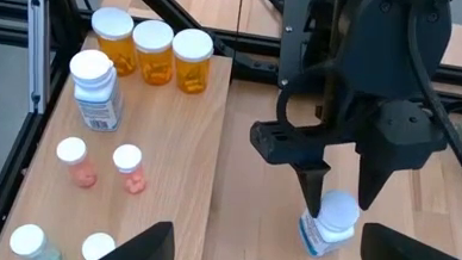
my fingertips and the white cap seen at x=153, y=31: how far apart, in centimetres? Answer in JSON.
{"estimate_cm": 37.9}

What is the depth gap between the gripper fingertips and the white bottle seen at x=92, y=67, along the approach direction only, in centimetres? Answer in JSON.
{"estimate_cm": 29.0}

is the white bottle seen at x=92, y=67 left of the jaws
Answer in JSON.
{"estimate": true}

